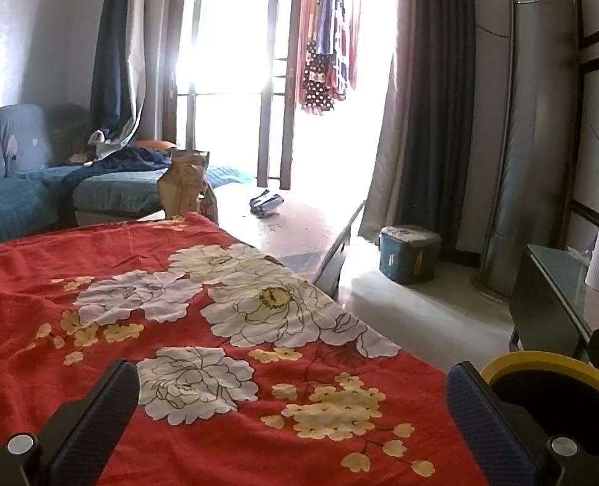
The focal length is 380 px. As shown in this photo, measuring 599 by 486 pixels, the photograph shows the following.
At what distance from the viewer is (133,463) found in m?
0.212

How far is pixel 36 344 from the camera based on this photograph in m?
0.295

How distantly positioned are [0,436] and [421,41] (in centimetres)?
224.8

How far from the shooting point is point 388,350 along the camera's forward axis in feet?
1.206

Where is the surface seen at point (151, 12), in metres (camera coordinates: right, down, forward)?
(-1.137, -1.811, 2.399)

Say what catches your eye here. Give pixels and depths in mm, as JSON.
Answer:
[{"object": "red floral cloth", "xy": [197, 380], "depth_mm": 308}]

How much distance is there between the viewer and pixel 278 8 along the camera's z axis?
7.515 feet

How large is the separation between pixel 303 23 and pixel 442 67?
1168 mm

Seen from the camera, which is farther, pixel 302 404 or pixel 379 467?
pixel 302 404

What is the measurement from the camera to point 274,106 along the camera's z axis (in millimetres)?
2543

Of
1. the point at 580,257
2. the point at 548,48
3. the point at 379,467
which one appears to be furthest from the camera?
the point at 548,48

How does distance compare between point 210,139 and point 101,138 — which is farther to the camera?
point 210,139

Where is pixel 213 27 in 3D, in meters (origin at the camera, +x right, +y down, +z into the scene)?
(-0.647, -1.648, 2.512)

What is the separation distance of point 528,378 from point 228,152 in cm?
265.2

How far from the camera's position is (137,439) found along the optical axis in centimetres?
23.5

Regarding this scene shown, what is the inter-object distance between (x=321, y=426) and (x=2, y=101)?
3.321 m

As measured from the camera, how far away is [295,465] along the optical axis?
228mm

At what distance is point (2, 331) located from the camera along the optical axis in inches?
12.46
